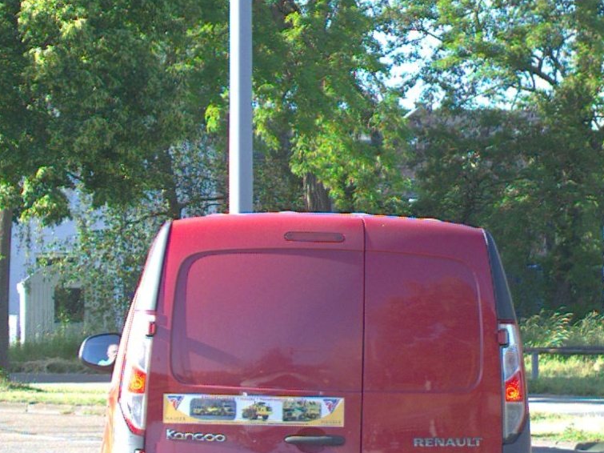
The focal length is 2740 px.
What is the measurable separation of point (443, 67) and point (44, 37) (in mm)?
16154

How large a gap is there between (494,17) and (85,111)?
44.3ft

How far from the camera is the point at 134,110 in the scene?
40.6 m

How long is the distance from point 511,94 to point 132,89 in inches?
669

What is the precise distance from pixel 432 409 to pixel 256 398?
661 millimetres

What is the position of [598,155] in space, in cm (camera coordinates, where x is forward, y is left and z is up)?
(5771, -626, 148)

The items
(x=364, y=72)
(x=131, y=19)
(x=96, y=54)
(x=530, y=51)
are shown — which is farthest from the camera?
(x=530, y=51)

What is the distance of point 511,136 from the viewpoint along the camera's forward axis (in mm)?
55168

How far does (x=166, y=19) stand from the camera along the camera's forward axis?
41288 millimetres

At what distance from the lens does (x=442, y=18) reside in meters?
57.2

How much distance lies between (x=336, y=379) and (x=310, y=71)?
3435 centimetres

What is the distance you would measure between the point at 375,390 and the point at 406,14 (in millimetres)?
46482

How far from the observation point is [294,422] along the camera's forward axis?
403 inches

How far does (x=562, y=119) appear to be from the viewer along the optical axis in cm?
5939

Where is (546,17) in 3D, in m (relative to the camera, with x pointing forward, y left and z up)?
(57.39, -5.11, 4.34)

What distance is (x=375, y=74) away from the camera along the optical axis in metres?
46.1

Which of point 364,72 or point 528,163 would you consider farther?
point 528,163

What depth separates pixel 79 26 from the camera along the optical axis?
1545 inches

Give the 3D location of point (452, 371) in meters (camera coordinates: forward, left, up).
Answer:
(10.29, -0.56, -0.54)

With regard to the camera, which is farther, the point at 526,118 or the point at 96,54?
the point at 526,118

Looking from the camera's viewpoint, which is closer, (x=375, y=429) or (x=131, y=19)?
(x=375, y=429)

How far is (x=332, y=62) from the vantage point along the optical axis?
44.4m

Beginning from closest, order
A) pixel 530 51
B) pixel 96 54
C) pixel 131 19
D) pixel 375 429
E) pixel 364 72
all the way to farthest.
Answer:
1. pixel 375 429
2. pixel 96 54
3. pixel 131 19
4. pixel 364 72
5. pixel 530 51
